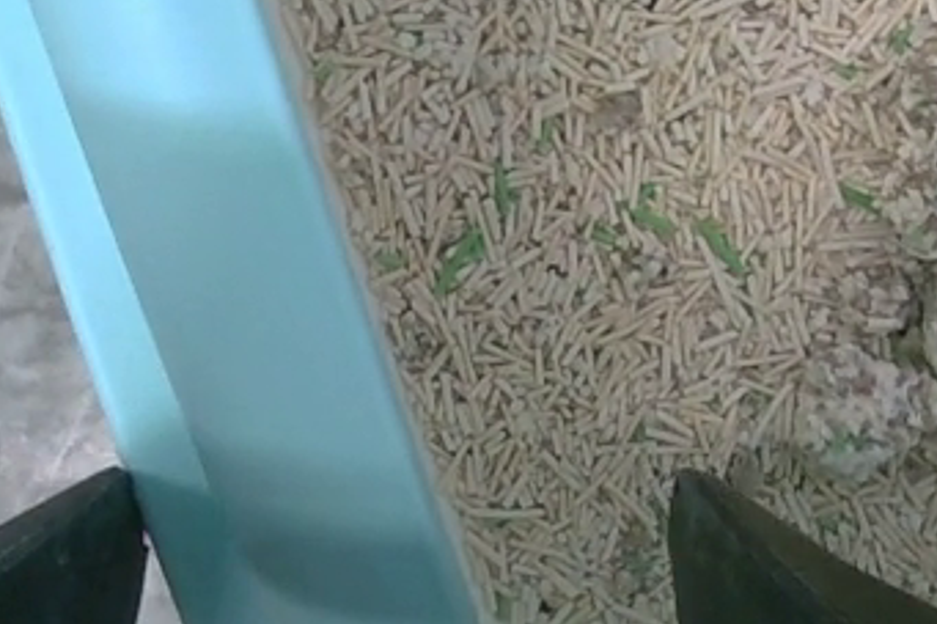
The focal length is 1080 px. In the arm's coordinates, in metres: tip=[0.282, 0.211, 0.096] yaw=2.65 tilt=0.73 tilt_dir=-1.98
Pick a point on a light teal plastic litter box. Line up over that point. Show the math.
Light teal plastic litter box: pixel (262, 419)
Going straight down, the gripper lands at: (406, 495)
Error right in the image ≈ -0.010 m
Error up in the image ≈ 0.019 m
Image right, in the arm's axes = (cos(yaw), sin(yaw)) = (cos(2.65), sin(2.65)) = (-0.882, 0.472)
Image up, in the arm's axes = (-sin(yaw), cos(yaw)) = (-0.472, -0.882)
Move = error right * image right + error up * image up = -0.010 * (-0.882, 0.472) + 0.019 * (-0.472, -0.882) = (0.000, -0.021) m
Goal = tip + move = (0.282, 0.211) + (0.000, -0.021) = (0.282, 0.190) m
Distance to move = sqrt(0.000^2 + (-0.021)^2) = 0.021 m
Lined up before the move (within 0.02 m)? 0.021 >= 0.02, so no
